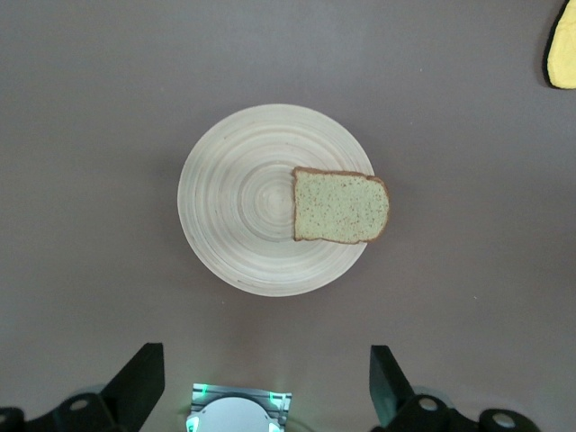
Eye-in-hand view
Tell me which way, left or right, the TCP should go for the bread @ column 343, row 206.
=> Pretty sure it's right.
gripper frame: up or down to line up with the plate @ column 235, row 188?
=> To aim directly at the plate @ column 235, row 188, the end effector must shift, in its own frame, up.
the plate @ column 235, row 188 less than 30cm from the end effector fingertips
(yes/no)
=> no
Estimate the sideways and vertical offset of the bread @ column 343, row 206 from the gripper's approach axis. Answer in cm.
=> It's 8.7cm to the right and 5.1cm up in the gripper's frame.
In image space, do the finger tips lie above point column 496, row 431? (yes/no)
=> Yes.
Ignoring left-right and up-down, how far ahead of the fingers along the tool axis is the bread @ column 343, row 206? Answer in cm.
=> 35.8cm from the fingertips.
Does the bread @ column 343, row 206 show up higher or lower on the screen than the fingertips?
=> In the photo, the bread @ column 343, row 206 appears higher than the fingertips.
